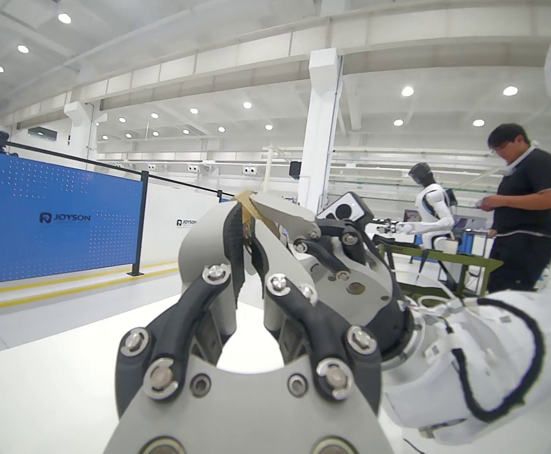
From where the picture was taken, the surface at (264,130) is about 6.56 m away.
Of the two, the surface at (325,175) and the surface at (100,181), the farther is the surface at (325,175).
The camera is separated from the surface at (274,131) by 6.52 m.
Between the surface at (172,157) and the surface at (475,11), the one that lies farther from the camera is the surface at (172,157).
